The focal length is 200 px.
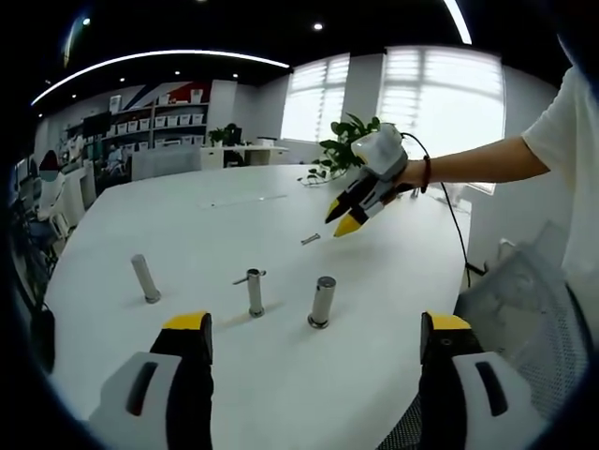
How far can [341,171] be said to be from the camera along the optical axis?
84.6 centimetres

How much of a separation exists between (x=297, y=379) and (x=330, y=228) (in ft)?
1.180

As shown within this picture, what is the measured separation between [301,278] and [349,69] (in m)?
3.450

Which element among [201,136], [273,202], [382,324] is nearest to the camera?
[382,324]

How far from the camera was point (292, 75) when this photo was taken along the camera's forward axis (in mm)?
3492

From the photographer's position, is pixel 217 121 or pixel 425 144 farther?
pixel 217 121

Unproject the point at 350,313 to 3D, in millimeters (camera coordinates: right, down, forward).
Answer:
(49, 110, 240)

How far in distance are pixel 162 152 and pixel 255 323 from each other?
1.080m

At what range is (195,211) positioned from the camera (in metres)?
0.458

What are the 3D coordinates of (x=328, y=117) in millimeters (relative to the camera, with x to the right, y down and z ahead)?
(276, -1938, 3070)

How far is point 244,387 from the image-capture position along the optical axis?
0.131 m

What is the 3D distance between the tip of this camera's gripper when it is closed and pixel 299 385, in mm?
94

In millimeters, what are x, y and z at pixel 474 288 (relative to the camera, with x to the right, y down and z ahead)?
(288, 106, 257)

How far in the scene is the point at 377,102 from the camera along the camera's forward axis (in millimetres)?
2273

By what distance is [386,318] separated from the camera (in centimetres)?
23.5

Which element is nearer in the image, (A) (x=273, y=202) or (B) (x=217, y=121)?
(A) (x=273, y=202)

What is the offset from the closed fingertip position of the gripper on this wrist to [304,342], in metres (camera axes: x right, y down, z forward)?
(-0.013, 0.065, 0.077)

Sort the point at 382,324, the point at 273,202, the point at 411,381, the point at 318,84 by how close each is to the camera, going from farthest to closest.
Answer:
the point at 318,84, the point at 273,202, the point at 382,324, the point at 411,381

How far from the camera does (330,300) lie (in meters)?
0.200

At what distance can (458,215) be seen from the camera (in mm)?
843

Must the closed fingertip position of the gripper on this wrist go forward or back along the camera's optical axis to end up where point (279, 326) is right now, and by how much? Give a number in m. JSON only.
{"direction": "forward", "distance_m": 0.092}

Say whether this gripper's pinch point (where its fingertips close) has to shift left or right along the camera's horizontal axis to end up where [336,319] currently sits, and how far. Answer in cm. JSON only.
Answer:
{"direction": "right", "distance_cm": 2.5}

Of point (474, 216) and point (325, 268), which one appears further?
point (474, 216)

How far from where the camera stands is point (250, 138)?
16.650 ft

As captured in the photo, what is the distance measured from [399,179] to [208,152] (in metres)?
2.865

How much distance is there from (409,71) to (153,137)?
523.6 centimetres

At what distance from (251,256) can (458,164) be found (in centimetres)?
37.8
